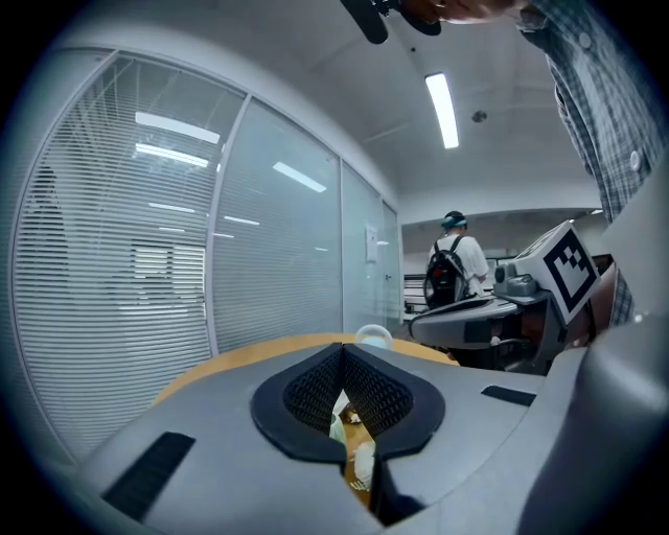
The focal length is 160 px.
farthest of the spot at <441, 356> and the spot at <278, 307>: the spot at <278, 307>
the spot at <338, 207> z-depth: 1466 millimetres
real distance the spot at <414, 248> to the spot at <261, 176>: 4405 millimetres
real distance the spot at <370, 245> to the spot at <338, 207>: 705 millimetres
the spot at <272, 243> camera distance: 929 millimetres
